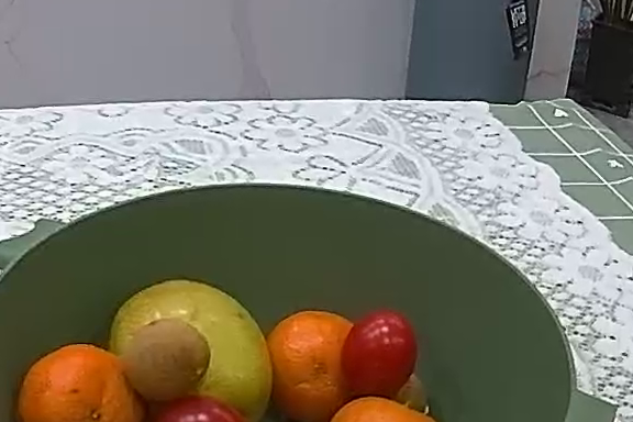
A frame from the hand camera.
comparing the green bowl at (287, 248) and the red cherry tomato at (378, 357), the one that's actually smaller is the red cherry tomato.
the on-screen vertical direction for getting the red cherry tomato at (378, 357) to the green bowl at (287, 248) is up
